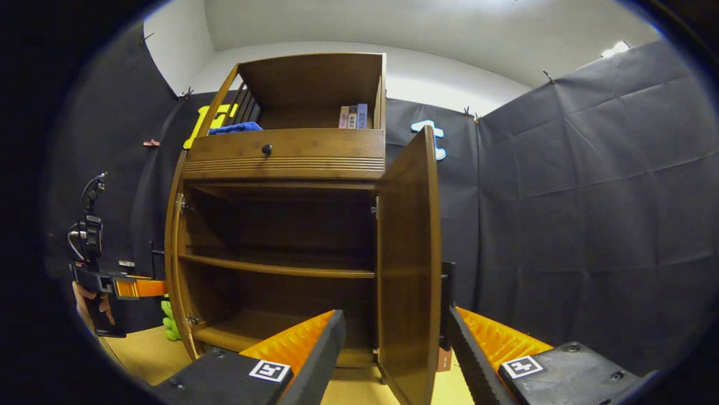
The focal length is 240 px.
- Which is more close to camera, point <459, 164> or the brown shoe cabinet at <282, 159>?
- the brown shoe cabinet at <282, 159>
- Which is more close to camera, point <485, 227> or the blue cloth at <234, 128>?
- the blue cloth at <234, 128>
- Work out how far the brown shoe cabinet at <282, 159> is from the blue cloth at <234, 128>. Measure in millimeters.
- 246 millimeters
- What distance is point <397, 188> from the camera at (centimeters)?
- 37.2 centimeters
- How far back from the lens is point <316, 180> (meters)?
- 0.541 meters
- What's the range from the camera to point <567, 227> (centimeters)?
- 62.5 centimeters
